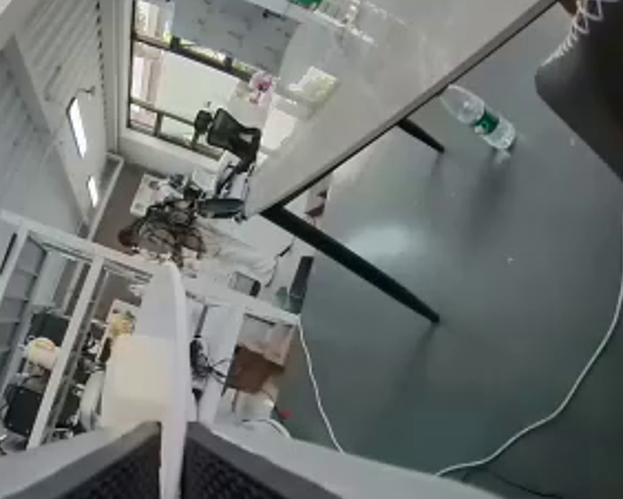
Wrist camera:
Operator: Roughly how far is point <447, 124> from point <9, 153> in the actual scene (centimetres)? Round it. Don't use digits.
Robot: Three hundred fifty-six centimetres
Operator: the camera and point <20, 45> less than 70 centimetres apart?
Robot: No
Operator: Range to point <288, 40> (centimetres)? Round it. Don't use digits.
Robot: Three hundred forty centimetres
